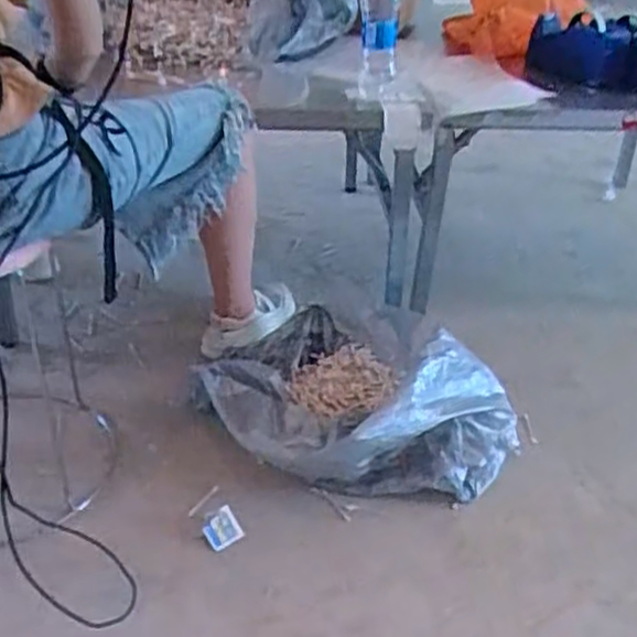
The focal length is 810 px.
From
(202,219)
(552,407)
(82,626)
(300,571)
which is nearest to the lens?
(82,626)

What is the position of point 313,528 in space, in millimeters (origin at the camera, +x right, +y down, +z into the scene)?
(-7, 309, 1189)

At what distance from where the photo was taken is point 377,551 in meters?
1.152

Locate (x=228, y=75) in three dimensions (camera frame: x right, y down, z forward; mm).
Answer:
(-159, -431, 1445)

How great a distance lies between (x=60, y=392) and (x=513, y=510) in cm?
81.2

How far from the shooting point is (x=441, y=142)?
4.681ft

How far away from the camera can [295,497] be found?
1236 millimetres

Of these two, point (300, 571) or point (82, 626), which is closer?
point (82, 626)

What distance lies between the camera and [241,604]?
3.512ft

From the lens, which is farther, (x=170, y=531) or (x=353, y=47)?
(x=353, y=47)

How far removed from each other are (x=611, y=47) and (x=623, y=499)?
32.84 inches

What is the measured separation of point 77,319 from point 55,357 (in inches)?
5.91

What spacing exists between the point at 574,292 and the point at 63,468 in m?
1.102

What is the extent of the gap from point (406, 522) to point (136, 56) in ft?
3.122

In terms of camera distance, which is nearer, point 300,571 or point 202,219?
point 300,571

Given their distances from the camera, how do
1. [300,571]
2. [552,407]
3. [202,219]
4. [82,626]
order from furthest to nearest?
[552,407] → [202,219] → [300,571] → [82,626]

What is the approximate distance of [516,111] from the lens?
1.428 m

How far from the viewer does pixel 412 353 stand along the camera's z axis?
1.357m

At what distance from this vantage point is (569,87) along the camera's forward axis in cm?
152.6

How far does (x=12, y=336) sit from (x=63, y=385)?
0.146m

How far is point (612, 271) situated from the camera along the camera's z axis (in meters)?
1.840

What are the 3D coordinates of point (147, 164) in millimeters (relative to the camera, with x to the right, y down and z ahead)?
(-236, -212, 1124)

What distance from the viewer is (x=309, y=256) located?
195.8 centimetres
